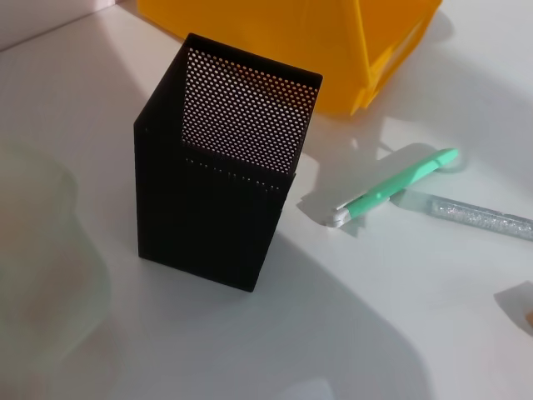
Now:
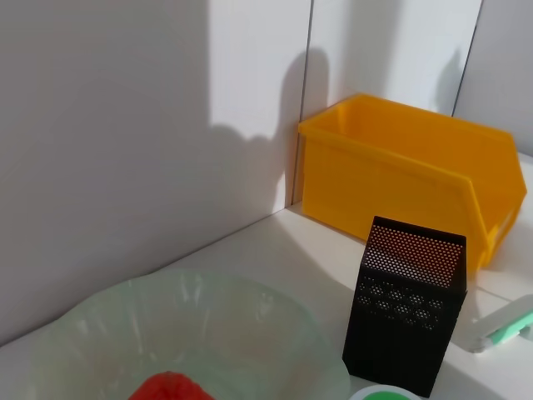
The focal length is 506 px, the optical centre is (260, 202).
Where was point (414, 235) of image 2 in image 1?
[244, 67]
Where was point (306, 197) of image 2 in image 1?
out of view
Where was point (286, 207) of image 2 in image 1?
[117, 3]
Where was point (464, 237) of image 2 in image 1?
[320, 77]
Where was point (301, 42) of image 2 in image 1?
out of view
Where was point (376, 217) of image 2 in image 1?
[191, 36]
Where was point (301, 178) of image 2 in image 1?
out of view
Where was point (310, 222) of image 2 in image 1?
[147, 27]
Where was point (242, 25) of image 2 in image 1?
out of view
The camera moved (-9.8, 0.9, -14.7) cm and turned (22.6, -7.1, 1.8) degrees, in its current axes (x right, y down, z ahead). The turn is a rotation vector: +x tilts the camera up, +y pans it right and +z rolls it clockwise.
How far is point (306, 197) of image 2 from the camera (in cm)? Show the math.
Match in image 1: out of view, so can't triangulate
Estimated depth ≈ 58.7 cm
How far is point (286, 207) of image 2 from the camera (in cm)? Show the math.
Match in image 1: (117, 3)
Lens distortion: small
With the camera's turn undone = (117, 3) rotated by (-22.6, 7.1, -1.8) degrees = (188, 218)
Parallax in x = 188 - 286 = -98 px
Pixels from centre = 188 - 260 = -72 px
Depth = (focal length × move right - pixels from centre × move ahead) / parallax = (506 × (-9.8) - (-72) × (-14.7)) / (-98) = (-4958.8 - 1058.4) / (-98) = -6017.2 / (-98) = 61.4 cm
